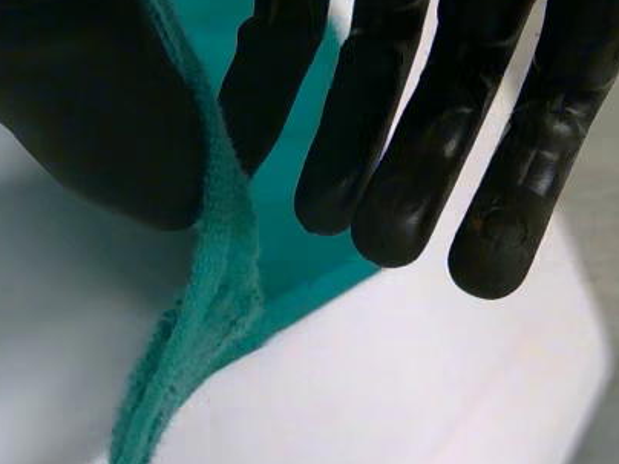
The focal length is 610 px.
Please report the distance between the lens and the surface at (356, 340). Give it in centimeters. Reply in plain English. About 38.5 centimetres from the camera.
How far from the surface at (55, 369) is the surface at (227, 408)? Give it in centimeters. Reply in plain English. It comes to 8.8 centimetres.
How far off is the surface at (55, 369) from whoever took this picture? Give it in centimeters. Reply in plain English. Close to 25.5 centimetres.
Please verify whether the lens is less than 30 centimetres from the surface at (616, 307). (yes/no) No
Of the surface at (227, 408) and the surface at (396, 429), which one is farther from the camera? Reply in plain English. Farther: the surface at (396, 429)
